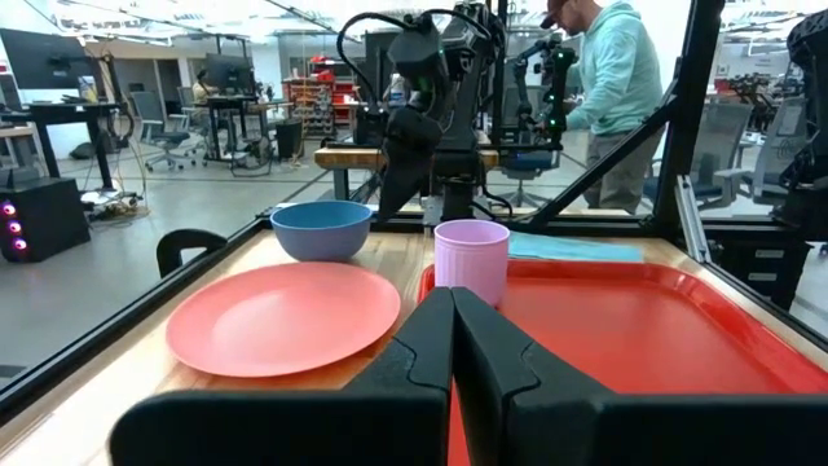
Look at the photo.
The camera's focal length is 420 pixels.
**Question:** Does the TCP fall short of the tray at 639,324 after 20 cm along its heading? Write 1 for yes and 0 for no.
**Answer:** 1

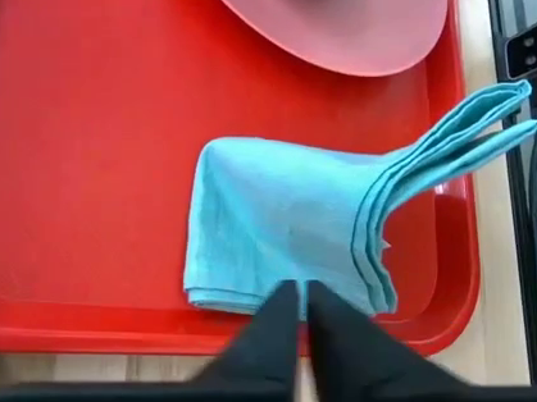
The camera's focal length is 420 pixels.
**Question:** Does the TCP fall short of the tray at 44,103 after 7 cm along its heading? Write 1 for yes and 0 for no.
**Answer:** 1

